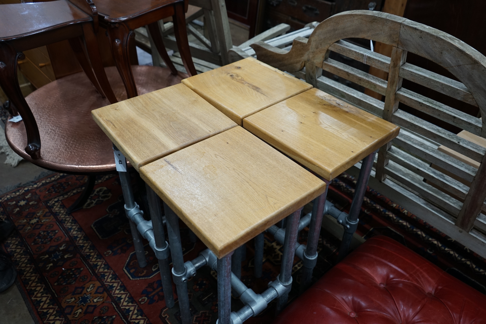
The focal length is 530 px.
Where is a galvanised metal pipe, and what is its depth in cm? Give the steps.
Location: (161, 245)
Edge pixels: (147, 184), (170, 308)
Size in pixels = sqrt((170 - 147)^2 + (308 - 184)^2) = 126 px
Real size: about 38.4 cm
Depth = focal length * real size / size in pixels = 530 * 38.4 / 126 = 161.5 cm
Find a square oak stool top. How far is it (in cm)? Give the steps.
Location: (230, 187)
Edge pixels: (143, 178), (323, 190)
Size in pixels = sqrt((323 - 143)^2 + (190 - 178)^2) = 180 px
Real size: about 45.5 cm
Depth = focal length * real size / size in pixels = 530 * 45.5 / 180 = 134.0 cm
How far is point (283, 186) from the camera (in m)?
1.323
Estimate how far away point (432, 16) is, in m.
2.368
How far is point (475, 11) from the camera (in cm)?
222.1
